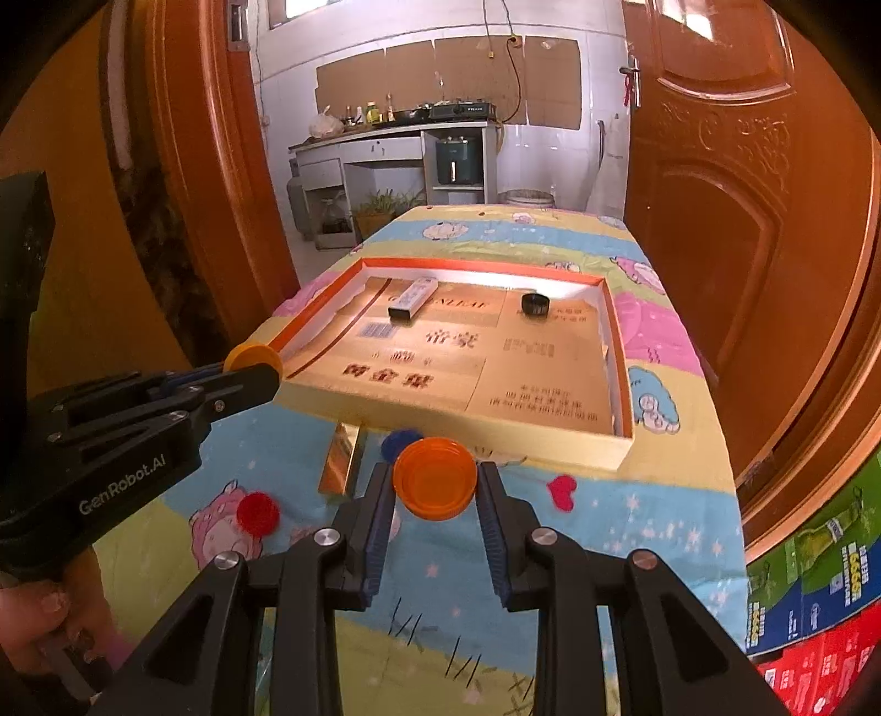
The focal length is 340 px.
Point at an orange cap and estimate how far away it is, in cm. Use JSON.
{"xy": [435, 478], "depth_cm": 11.8}
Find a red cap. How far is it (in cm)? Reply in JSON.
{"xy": [257, 511], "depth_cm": 19.0}
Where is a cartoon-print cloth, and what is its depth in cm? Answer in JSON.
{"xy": [604, 524], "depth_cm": 17.6}
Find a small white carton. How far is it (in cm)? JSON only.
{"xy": [412, 298], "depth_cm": 35.5}
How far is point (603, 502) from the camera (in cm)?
18.7
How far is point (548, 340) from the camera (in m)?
0.301
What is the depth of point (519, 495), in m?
0.197
